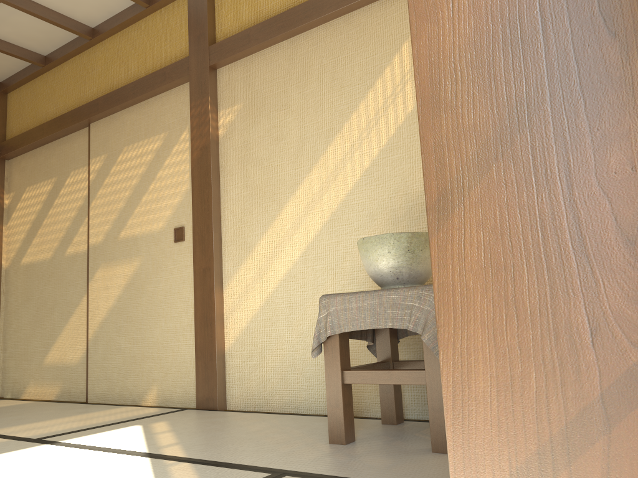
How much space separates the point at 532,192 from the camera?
0.42m

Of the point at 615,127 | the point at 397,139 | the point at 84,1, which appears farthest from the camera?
the point at 84,1

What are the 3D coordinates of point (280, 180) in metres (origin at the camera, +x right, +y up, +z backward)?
(-0.23, 0.35, -3.33)

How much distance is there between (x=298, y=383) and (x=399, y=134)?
1483 mm

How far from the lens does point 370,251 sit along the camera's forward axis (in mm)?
2275

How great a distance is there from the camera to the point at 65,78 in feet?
15.9

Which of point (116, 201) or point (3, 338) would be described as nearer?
point (116, 201)

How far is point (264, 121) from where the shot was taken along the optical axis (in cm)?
345

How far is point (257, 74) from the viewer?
352cm

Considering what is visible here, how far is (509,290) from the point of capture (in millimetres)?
423

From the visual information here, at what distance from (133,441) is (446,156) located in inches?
95.8

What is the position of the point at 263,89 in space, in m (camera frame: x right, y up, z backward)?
(-0.35, 0.94, -3.48)

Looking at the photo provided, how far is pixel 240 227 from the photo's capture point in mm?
3475

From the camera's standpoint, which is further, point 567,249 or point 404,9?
point 404,9

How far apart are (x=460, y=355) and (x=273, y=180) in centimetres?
298

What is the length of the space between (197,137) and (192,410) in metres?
1.75

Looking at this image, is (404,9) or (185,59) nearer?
(404,9)

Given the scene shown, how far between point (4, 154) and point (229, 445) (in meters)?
4.24

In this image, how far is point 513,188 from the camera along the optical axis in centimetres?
43

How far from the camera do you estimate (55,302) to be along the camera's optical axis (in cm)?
465

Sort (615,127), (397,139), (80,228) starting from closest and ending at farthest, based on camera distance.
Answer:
(615,127) → (397,139) → (80,228)

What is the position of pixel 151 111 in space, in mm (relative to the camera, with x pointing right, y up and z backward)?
(-1250, 948, -4113)

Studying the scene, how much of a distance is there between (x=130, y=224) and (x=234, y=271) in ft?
3.74
